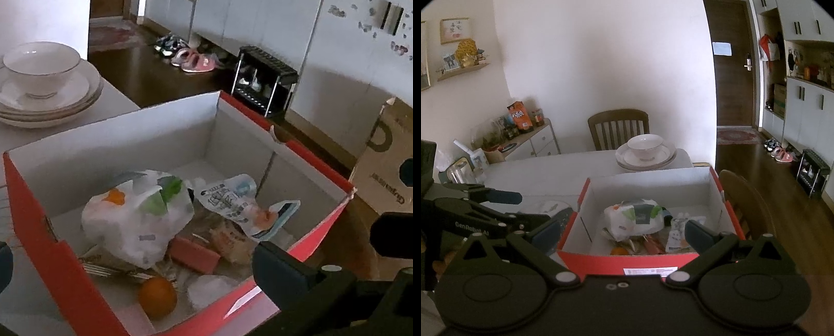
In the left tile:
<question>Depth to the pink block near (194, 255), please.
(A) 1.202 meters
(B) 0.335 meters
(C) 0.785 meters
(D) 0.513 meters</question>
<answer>B</answer>
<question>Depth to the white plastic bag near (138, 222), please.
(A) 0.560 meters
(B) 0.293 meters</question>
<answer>B</answer>
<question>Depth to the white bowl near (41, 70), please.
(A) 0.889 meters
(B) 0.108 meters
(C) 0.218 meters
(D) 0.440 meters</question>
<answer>D</answer>
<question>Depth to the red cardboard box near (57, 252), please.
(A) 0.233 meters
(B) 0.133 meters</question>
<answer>A</answer>
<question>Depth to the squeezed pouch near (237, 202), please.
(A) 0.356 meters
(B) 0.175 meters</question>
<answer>A</answer>
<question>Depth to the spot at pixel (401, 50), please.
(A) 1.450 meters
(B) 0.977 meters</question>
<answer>A</answer>
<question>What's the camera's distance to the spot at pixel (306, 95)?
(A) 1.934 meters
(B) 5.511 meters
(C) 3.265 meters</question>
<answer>A</answer>
